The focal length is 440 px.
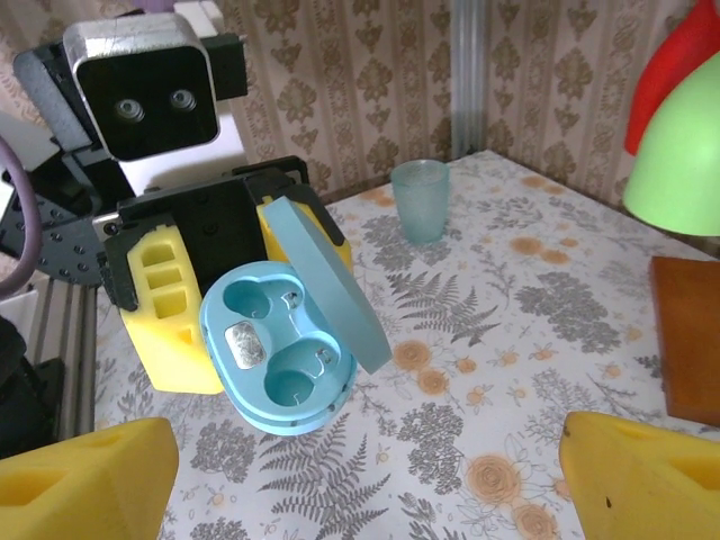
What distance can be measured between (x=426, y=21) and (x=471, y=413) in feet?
2.13

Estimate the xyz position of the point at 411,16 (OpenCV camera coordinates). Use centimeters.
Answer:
(8.0, -42.2, 72.6)

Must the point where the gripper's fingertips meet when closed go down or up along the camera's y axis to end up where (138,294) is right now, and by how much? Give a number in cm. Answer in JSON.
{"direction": "up", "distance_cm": 2.7}

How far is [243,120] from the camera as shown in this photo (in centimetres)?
69.4

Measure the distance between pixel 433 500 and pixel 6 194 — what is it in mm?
353

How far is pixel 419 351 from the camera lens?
1.532 feet

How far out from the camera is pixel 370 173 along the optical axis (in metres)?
0.85

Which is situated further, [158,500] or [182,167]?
[182,167]

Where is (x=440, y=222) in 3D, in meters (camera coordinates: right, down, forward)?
(0.105, -0.065, 0.599)

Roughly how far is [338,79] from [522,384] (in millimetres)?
560

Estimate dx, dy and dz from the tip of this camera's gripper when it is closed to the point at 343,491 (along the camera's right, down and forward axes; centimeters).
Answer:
(-1.7, 14.7, 26.7)

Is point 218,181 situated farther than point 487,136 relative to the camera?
No

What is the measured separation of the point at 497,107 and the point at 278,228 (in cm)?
78.5

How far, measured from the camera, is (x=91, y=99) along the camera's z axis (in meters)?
0.14

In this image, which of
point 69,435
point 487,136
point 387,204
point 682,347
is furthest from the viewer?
point 487,136

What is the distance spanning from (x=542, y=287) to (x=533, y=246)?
83mm

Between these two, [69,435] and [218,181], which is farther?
[69,435]

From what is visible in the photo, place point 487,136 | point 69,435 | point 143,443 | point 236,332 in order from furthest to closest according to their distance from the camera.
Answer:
point 487,136 > point 69,435 > point 236,332 > point 143,443

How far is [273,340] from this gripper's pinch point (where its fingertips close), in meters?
0.05

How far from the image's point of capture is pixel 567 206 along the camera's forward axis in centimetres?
64.8

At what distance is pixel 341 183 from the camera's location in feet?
2.72

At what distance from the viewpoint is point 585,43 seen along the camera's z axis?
23.41 inches

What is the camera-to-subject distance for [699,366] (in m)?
0.39

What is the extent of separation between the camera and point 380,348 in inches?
4.37

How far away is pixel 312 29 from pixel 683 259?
59.5 cm

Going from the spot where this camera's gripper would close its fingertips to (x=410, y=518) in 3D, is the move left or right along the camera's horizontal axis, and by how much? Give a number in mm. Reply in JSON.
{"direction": "right", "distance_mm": 35}

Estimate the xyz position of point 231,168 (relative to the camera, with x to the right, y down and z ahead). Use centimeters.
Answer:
(-5.9, -4.5, 19.5)
